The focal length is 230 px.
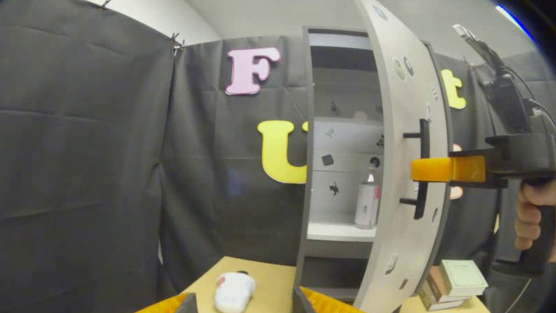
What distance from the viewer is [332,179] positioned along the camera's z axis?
83.1cm

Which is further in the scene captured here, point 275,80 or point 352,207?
point 275,80

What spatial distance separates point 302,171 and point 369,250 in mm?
480

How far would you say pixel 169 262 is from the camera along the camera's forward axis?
3.361 feet

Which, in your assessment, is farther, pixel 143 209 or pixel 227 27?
pixel 227 27

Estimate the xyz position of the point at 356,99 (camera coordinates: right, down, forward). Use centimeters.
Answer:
(31.7, -26.2, 84.2)

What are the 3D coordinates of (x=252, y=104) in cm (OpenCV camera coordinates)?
(-11.9, -29.6, 108.9)

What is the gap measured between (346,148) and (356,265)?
49.5 cm

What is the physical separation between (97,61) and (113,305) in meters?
1.319

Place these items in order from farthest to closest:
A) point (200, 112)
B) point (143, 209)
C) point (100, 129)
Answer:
1. point (200, 112)
2. point (143, 209)
3. point (100, 129)

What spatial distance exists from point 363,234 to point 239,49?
1.185m

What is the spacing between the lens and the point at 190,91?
1.117 metres

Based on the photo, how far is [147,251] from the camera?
886 mm

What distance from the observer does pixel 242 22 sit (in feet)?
7.037

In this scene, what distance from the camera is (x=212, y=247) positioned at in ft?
3.378

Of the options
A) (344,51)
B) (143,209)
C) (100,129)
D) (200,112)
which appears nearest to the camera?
(344,51)

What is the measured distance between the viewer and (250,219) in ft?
3.330

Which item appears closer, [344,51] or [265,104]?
[344,51]

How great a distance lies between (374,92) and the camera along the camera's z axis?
83.3cm

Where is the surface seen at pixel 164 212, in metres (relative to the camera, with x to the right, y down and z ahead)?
(-0.584, 0.321, 1.023)

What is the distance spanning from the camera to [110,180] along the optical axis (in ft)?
2.504

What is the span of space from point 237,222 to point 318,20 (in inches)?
91.92

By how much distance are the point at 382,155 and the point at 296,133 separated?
40.2cm
